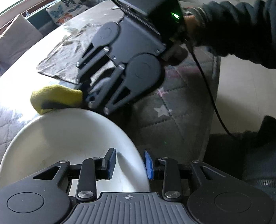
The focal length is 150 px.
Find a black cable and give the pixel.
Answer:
(211, 97)

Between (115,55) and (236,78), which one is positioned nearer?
(115,55)

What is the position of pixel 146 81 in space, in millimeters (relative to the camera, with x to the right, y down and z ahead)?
(9, -32, 153)

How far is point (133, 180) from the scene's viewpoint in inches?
5.12

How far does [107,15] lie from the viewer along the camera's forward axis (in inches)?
21.23

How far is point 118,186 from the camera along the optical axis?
0.146 metres

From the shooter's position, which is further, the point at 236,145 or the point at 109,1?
the point at 109,1

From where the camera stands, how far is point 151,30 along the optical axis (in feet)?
0.479

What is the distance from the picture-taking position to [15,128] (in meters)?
0.232

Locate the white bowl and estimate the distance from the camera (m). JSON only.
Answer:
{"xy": [66, 137], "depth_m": 0.183}

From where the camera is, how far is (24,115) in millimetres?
251

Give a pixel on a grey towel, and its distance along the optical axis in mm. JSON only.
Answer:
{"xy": [66, 59], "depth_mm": 350}

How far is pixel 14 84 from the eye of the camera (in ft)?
1.080

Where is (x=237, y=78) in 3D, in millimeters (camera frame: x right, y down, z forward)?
(935, -320, 1141)

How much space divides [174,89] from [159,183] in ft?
0.511

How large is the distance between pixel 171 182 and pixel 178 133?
13.6 centimetres

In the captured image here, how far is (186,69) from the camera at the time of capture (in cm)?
27.7

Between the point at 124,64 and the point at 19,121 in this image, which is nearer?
the point at 124,64

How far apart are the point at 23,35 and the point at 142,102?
177.4 centimetres

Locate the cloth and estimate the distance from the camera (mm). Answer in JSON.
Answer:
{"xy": [57, 97], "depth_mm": 180}

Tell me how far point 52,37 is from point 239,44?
2.089 ft
